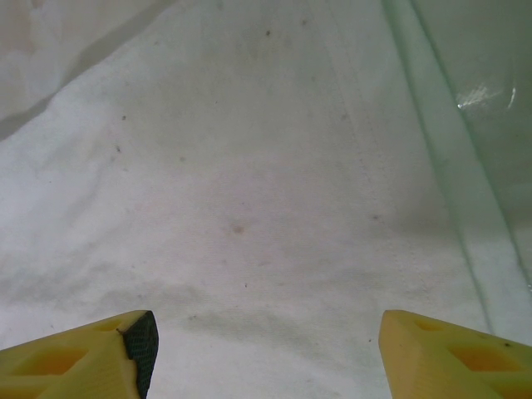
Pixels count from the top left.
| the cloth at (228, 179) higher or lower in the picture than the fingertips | higher |
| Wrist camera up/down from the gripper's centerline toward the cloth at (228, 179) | up |
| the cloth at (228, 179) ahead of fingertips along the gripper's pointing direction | 2 inches |
